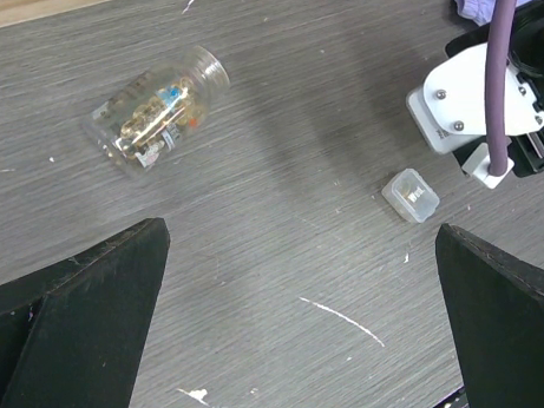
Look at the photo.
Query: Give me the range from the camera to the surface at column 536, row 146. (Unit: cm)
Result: The camera is 26.9 centimetres from the surface at column 536, row 146.
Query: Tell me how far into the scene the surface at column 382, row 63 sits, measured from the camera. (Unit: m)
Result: Estimated at 0.398 metres.
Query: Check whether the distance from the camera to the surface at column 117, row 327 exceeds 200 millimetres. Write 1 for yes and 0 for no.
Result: 0
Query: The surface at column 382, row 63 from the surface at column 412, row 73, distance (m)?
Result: Roughly 0.030 metres in a straight line.
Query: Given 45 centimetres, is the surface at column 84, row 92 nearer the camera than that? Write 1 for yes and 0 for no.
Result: 1
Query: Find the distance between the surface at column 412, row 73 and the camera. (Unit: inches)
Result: Estimated at 15.9 inches.
